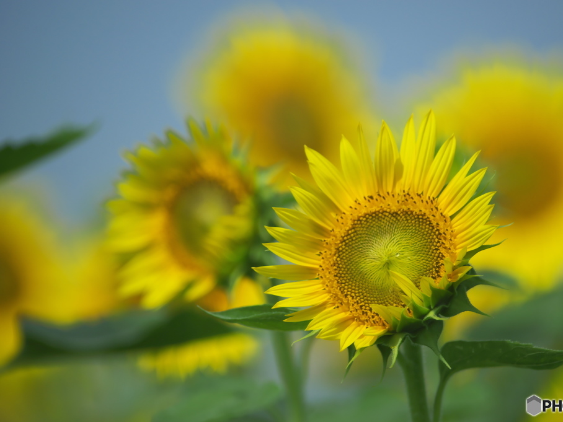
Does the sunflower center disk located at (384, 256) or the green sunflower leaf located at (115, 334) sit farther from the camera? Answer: The green sunflower leaf
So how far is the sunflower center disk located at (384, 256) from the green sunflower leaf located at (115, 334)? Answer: 27.3 centimetres
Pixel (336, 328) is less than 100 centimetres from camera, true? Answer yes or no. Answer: Yes
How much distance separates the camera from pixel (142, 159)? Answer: 82.1 centimetres
